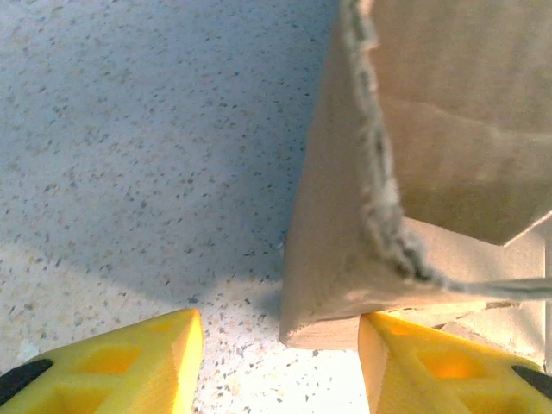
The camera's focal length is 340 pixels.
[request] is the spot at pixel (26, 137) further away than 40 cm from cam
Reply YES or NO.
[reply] NO.
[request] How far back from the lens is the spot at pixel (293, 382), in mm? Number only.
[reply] 178
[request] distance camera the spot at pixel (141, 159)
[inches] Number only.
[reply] 7.4
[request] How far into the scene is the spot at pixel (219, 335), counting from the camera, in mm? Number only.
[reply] 174
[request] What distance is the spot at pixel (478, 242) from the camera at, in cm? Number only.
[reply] 25.1
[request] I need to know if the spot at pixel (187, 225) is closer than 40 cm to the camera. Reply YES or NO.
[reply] YES.
